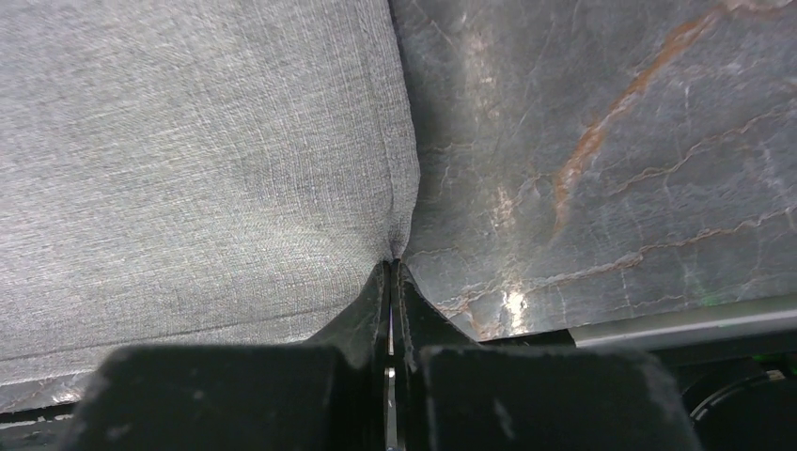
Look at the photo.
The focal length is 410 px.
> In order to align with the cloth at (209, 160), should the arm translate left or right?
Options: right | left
left
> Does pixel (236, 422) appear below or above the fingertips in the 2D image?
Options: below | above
below
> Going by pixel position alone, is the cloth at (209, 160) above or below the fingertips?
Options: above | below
above
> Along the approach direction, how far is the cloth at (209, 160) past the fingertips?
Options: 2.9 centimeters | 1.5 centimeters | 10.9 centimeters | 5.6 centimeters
2.9 centimeters
